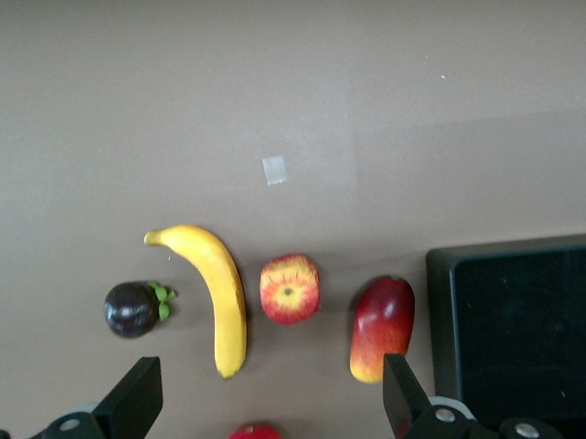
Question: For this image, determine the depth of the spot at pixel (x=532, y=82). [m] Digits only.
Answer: 0.417

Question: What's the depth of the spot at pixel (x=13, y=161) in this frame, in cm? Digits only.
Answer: 43.8

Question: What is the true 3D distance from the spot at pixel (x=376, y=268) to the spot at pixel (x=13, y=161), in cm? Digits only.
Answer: 44.1

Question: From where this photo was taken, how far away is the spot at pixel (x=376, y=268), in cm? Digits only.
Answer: 43.8

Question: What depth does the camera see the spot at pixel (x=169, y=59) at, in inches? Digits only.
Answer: 16.7

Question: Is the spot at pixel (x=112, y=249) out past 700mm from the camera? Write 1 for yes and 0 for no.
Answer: 0

